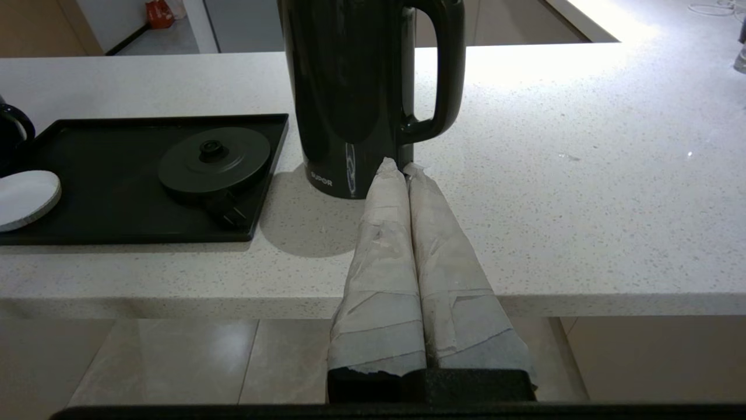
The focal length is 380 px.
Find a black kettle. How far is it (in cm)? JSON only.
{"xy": [348, 35], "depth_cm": 30.9}
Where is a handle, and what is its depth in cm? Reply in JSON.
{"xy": [451, 27], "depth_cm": 29.0}
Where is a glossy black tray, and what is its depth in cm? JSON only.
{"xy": [102, 153], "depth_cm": 50.8}
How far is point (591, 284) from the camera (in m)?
0.343
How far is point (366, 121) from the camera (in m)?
0.366
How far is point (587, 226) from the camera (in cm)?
39.2
